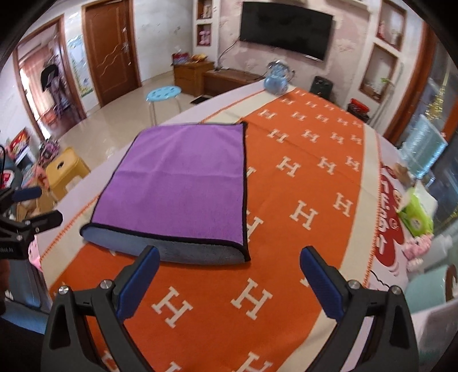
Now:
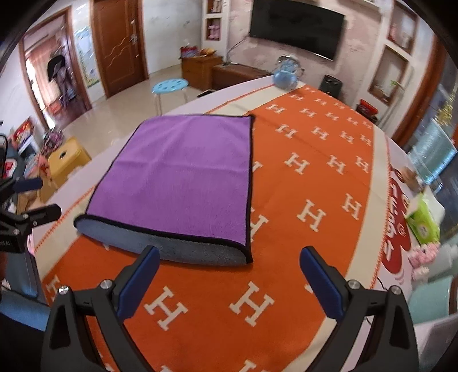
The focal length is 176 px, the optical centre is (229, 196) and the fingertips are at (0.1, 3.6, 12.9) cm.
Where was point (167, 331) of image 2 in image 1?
[174, 328]
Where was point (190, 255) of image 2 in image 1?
[192, 256]
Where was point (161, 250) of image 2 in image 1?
[165, 252]
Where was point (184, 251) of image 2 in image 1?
[186, 253]
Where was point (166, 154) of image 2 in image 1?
[165, 163]
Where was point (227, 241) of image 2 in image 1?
[226, 242]
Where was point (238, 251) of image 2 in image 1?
[236, 251]
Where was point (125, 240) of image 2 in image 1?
[130, 245]
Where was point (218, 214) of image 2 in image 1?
[216, 217]
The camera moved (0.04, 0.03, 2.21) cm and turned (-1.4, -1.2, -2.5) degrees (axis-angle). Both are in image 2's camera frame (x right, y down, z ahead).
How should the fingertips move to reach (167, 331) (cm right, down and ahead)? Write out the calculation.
Match in image 1: (174, 328)
Lens distortion: too large to triangulate
Estimated depth ~ 16.8 cm
Right of the camera ~ -8.1 cm
Down from the camera ~ 17.6 cm
Offset = (right, down, depth) - fingertips = (-8.1, 17.6, 16.8) - (0.1, 3.6, 12.9) = (-8.2, 14.0, 3.9) cm
Is that point where the fingertips would close? no
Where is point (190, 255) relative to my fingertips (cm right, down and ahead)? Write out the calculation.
Match in image 1: (192, 256)
Lens distortion: small
With the camera's turn undone = (192, 256) rotated by (1.4, 1.2, 2.5) degrees = (194, 249)
Parallax in y = 249 - 255 = -6 px, too small to triangulate
Estimated depth ~ 21.6 cm
Right of the camera ~ -5.2 cm
Down from the camera ~ 7.6 cm
Offset = (right, down, depth) - fingertips = (-5.2, 7.6, 21.6) - (0.1, 3.6, 12.9) = (-5.3, 4.0, 8.7) cm
Is that point where the fingertips would close? no
